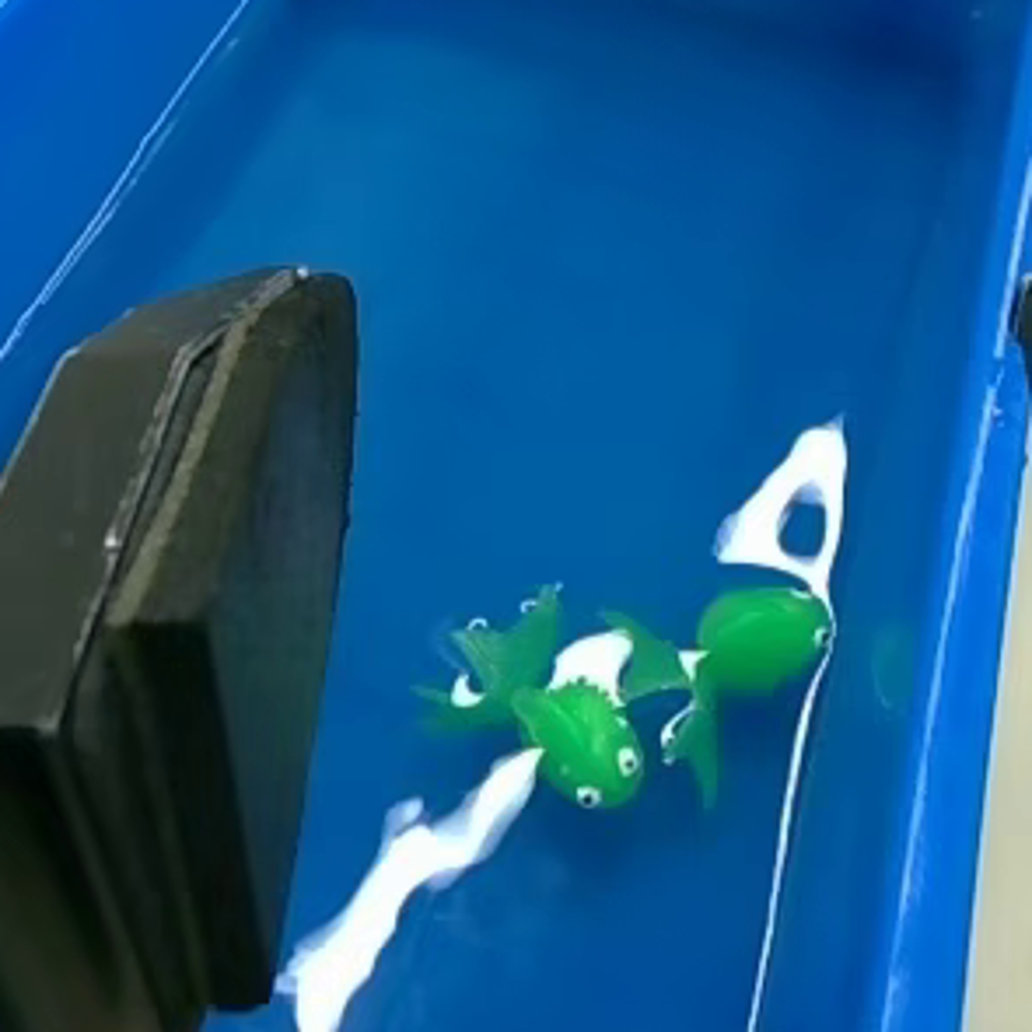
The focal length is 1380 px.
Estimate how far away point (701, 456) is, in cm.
24.0
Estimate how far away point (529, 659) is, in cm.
21.1
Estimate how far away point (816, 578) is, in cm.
22.1
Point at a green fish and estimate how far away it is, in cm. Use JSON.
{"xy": [571, 718], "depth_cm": 20.0}
